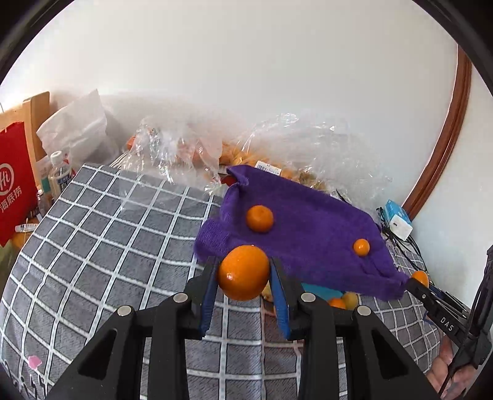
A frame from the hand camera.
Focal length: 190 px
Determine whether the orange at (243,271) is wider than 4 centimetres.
no
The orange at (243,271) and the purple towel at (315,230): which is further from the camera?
The purple towel is the more distant one.
